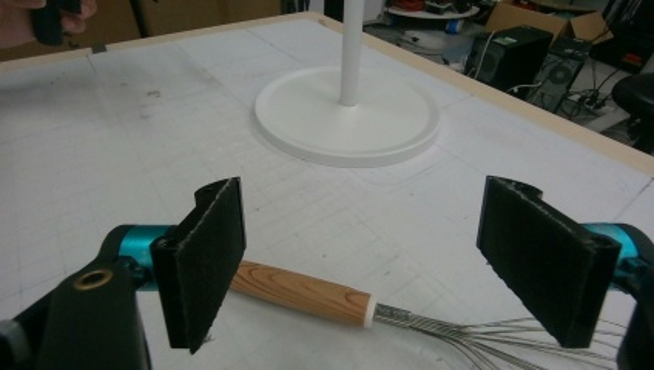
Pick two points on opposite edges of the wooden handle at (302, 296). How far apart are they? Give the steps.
Physical size ~ 1.9 cm
Endpoints: (299, 309), (308, 276)
Size in pixels = sqrt((308 - 299)**2 + (309 - 276)**2) = 34 px
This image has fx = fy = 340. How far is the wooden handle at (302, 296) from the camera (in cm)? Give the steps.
Depth = focal length * physical size / size in pixels = 340 * 1.9 / 34 = 19.0 cm
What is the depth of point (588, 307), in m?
0.066
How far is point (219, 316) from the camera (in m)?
0.196
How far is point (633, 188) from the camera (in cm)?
29.3
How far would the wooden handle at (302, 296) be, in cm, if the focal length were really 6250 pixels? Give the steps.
Depth = focal length * physical size / size in pixels = 6250 * 1.9 / 34 = 349.3 cm
